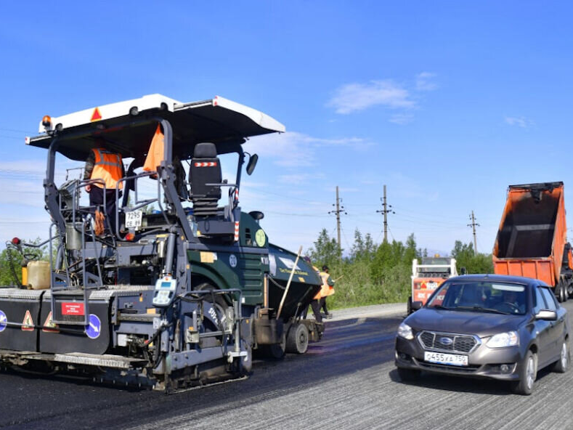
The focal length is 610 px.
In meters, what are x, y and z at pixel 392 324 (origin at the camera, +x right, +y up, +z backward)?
(2.96, -3.05, -17.11)

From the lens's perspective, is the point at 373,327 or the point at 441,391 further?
the point at 373,327

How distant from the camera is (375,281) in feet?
120

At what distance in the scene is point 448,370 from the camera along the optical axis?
7.36 meters

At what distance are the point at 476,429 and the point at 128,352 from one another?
388cm

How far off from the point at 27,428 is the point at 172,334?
72.4 inches

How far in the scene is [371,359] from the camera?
1020 cm

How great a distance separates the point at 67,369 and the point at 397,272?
29.5 meters

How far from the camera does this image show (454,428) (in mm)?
5746

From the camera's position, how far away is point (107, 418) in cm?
575

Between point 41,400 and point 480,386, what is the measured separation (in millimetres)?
5286

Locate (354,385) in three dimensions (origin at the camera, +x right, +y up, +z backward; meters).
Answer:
(0.87, -2.18, -7.82)

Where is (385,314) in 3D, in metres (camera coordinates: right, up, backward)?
(3.43, -3.45, -21.33)

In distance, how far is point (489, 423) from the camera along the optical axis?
6.00 m

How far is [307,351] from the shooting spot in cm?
1131

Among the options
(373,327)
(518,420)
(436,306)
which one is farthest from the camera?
(373,327)

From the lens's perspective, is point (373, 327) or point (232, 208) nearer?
point (232, 208)

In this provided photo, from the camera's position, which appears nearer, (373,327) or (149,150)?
(149,150)

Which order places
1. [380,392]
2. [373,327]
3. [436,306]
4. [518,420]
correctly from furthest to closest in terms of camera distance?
1. [373,327]
2. [436,306]
3. [380,392]
4. [518,420]

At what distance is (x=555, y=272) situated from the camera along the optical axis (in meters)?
23.3

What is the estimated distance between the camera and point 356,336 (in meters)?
13.8

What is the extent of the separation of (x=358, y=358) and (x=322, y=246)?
2519cm

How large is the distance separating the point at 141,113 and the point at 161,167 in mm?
812
